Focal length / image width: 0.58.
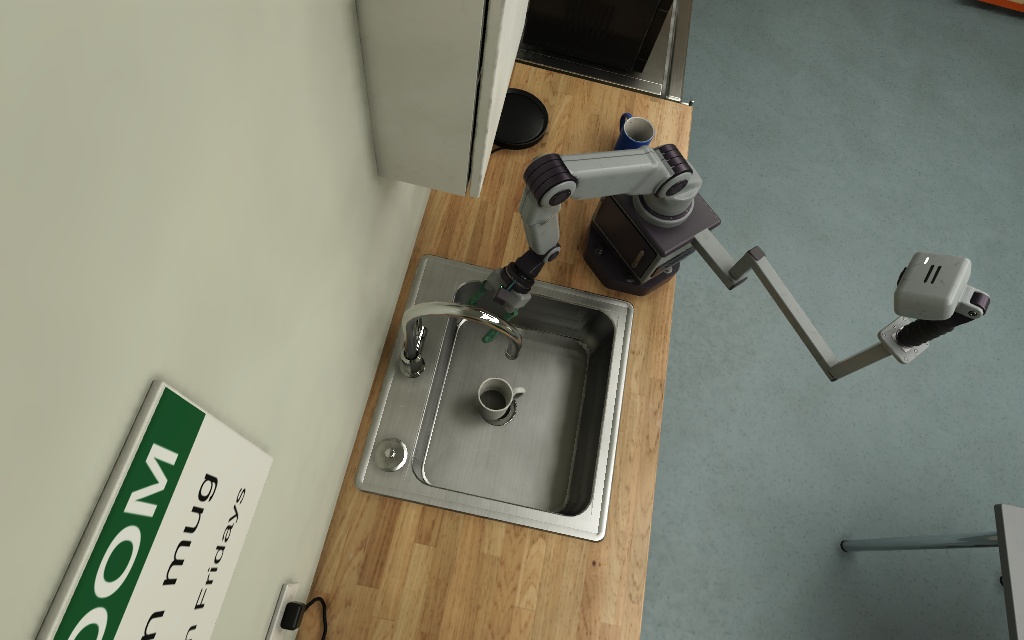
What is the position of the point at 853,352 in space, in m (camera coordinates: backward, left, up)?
(-2.478, -1.403, -0.133)

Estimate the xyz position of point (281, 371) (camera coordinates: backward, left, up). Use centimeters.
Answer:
(-64.7, 24.7, -5.5)

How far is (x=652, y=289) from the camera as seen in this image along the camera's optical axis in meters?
1.400

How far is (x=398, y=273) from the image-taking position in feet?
4.139

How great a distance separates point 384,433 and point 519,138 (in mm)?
801

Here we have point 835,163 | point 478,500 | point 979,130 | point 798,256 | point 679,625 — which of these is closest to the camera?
point 478,500

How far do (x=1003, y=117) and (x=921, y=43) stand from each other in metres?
0.570

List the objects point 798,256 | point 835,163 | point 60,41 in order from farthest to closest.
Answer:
point 835,163 > point 798,256 > point 60,41

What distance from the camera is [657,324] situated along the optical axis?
1.393 m

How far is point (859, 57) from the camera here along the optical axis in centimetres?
314.7

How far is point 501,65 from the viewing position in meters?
0.714

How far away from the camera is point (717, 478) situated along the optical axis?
7.241ft

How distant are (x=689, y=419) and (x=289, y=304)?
192.6cm

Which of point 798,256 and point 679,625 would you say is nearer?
point 679,625

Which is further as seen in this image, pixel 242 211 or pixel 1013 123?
pixel 1013 123

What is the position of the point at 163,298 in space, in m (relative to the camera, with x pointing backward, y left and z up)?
(-0.381, 0.220, 0.014)

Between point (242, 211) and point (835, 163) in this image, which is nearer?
point (242, 211)

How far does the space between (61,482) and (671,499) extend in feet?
6.827

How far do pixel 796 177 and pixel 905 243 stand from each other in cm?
56.2

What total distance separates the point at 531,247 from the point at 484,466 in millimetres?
554

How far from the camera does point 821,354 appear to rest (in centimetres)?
107.2

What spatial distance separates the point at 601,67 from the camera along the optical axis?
1.751 metres

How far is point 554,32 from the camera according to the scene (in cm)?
167.0
